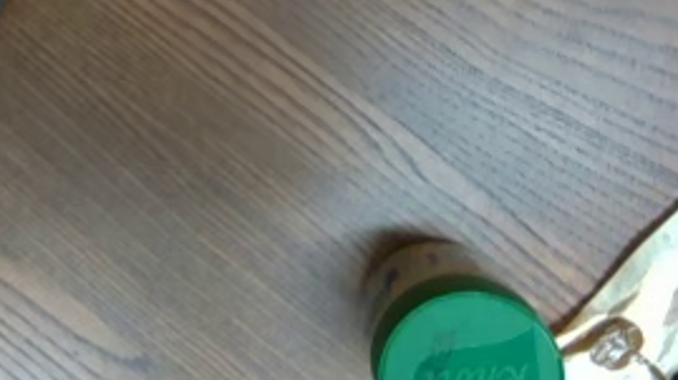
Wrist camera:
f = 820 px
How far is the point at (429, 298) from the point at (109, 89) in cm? 17.6
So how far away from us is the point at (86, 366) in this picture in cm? 39.6
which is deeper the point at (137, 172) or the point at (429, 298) point at (137, 172)
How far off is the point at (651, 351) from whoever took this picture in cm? 40.7
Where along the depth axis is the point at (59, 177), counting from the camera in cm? 38.2
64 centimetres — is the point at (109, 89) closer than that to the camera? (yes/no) yes
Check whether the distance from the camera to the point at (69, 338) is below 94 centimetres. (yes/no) yes
